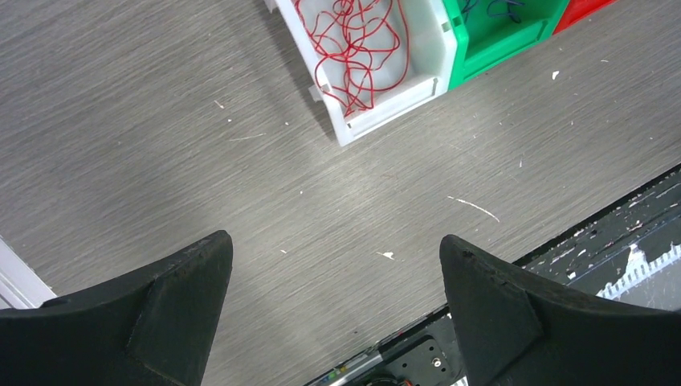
How much farther into the scene does the tabletop at [161, 121] lie than pixel [162, 287]? (Unit: centimeters) No need to be exact. Answer in JSON.
Answer: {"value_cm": 24}
How much farther into the scene does pixel [439, 223] lie than pixel [360, 47]? (Unit: centimeters) No need to be exact. Answer in JSON.
Answer: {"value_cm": 7}
Pixel [179, 172] — depth? (Unit: centimeters) No need to be exact. Answer in JSON.
Answer: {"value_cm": 35}
Pixel [378, 186]: more than 94 cm from the lens or not? Answer in JSON.
Answer: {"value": false}
From the tabletop at [161, 121], how far is pixel [81, 270]? (Unit: centimeters) No need to be exact. Answer in JSON.
Answer: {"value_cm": 18}
